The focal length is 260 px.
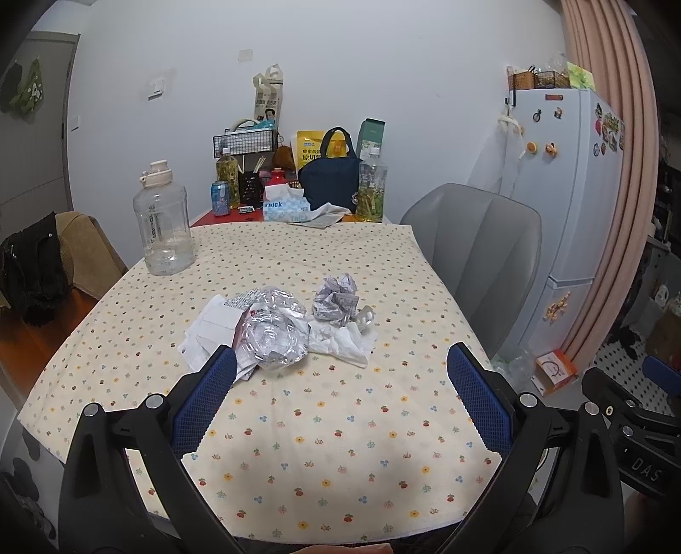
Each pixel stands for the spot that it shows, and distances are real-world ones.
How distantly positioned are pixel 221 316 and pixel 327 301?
139mm

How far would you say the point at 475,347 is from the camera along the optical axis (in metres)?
0.327

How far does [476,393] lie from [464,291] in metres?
0.742

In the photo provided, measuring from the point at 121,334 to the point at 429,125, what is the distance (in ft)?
4.346

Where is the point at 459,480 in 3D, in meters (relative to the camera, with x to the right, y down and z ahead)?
(0.109, 0.189, 0.164)

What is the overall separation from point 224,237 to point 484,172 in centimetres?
122.0

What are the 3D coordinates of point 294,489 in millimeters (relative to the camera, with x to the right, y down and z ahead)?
(-38, 182, 162)

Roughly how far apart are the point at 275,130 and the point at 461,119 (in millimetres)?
877

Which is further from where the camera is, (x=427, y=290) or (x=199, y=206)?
(x=199, y=206)

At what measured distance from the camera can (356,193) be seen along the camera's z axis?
830mm

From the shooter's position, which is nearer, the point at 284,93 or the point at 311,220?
the point at 311,220

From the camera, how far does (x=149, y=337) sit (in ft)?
0.983

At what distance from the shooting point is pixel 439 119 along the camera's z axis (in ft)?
3.365

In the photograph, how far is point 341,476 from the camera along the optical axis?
0.580 feet

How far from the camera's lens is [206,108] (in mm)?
908

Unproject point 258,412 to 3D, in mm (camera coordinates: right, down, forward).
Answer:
(-83, 142, 231)

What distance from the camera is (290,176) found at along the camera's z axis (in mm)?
1035

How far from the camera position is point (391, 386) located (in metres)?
0.272

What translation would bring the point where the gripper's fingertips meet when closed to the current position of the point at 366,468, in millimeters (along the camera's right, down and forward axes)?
(24, 138, 54)

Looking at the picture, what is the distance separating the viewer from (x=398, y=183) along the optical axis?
116.6 cm

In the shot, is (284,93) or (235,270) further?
(284,93)

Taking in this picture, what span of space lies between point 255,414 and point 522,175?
1365 millimetres

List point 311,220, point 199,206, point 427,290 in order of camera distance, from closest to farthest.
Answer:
point 427,290 → point 311,220 → point 199,206

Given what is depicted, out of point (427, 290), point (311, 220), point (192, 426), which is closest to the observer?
point (192, 426)

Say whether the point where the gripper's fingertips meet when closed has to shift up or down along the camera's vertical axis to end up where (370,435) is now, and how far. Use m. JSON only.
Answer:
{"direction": "down", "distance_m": 0.121}

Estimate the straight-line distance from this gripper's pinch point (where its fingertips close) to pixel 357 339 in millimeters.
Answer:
169

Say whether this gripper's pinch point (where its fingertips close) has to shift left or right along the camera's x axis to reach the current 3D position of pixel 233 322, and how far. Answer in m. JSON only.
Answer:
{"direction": "left", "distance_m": 0.110}
